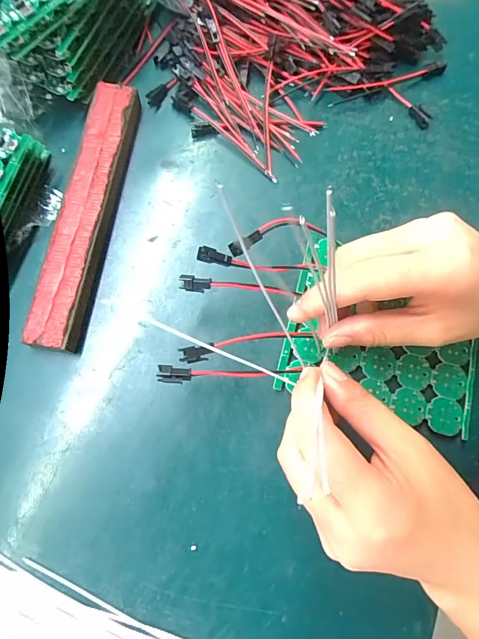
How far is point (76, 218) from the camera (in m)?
0.261
